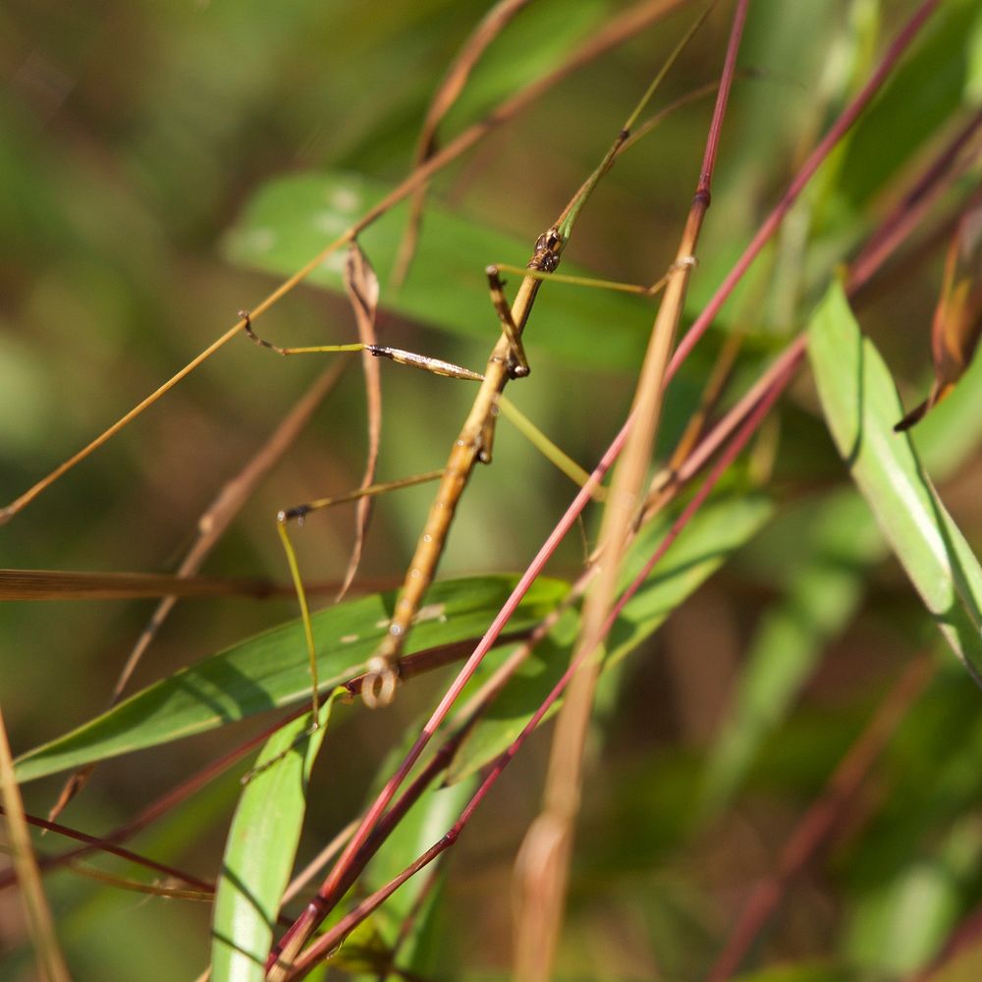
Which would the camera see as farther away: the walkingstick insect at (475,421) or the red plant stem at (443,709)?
The more distant is the walkingstick insect.

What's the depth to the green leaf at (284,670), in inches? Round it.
Around 8in.

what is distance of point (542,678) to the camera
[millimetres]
It's about 206mm away.

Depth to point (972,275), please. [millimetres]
I'd estimate 212mm.

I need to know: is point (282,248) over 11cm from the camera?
yes

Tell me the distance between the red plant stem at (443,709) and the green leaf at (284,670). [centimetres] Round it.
About 3cm.

